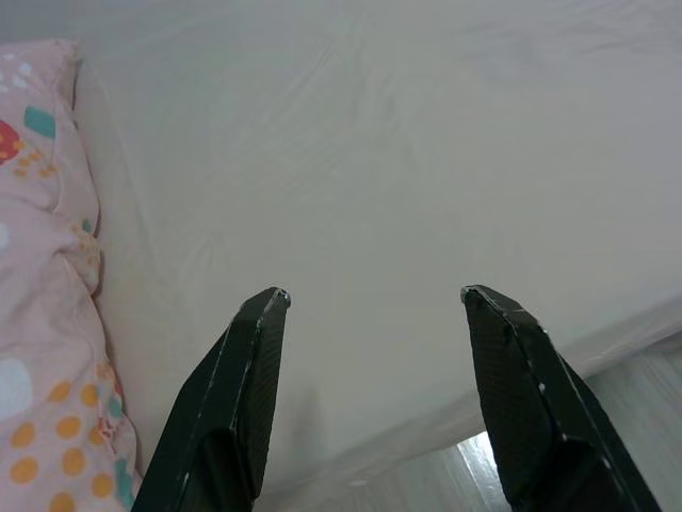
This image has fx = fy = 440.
what is distance of the spot at (485, 149) to the camera
Reply in plain English.
Answer: I'd estimate 0.398m.
Depth reading at the spot at (545, 207)? Reply in plain English.
Answer: I'd say 0.364m.
What distance is there between the spot at (485, 149) and the spot at (17, 336)? Reply in plain English.
Answer: It's about 0.394m.
Answer this for the image: the spot at (317, 47) closer to the camera than the spot at (506, 381)? Answer yes or no.
Answer: No.
Tell me the distance from the camera to the spot at (286, 300). Reply in plain English.
Answer: 0.123m.
Quick one: depth of the spot at (17, 336)? Reply in plain English.
Answer: Maybe 0.294m.
If I'm looking through this camera, how far away is the spot at (155, 316)? Reply in plain English.
Answer: Estimated at 0.388m.
